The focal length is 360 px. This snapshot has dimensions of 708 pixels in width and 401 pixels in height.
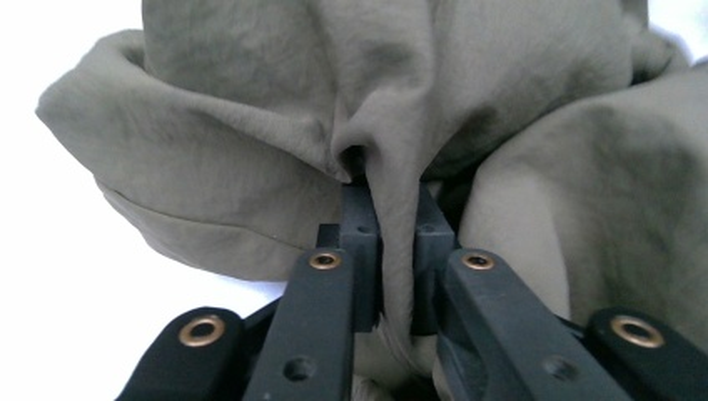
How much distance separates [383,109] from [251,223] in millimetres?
51

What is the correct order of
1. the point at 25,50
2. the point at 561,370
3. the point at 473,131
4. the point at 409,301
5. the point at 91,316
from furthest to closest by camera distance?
the point at 25,50 → the point at 91,316 → the point at 473,131 → the point at 409,301 → the point at 561,370

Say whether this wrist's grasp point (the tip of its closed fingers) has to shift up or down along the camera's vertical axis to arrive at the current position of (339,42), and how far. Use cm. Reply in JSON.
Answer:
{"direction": "up", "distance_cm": 3.7}

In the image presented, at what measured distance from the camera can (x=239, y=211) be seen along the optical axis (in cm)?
10.2

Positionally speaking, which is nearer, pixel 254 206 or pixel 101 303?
pixel 254 206

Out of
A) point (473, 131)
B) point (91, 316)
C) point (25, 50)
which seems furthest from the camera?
point (25, 50)

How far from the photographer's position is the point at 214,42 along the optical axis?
85mm

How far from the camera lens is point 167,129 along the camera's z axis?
0.092m

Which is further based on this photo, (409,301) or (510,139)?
(510,139)

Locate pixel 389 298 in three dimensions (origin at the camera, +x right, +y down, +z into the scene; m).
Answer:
(0.008, 0.021, 0.079)

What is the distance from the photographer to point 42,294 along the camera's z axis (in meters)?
0.140

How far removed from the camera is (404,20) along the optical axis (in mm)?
79

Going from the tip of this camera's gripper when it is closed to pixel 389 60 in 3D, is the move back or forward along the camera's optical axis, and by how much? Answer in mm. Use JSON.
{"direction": "back", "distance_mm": 31}

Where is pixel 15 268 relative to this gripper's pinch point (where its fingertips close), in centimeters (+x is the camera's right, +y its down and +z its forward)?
(-14.7, 2.5, 3.4)

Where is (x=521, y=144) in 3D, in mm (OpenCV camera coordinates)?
(46, -15, 99)

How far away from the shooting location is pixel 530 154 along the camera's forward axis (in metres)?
0.099

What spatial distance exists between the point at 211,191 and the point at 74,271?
0.300 ft

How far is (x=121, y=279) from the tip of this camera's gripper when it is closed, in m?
0.110

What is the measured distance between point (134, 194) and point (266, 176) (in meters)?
0.036

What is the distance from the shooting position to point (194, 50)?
0.285ft

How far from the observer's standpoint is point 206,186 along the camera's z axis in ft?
0.323

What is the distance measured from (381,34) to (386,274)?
0.173 feet

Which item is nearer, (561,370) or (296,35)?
(561,370)

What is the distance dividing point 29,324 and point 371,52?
0.521 feet

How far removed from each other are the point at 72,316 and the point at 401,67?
149 mm

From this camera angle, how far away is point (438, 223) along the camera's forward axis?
0.276 ft

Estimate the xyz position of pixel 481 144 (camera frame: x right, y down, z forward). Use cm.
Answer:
(3.6, -1.6, 10.3)
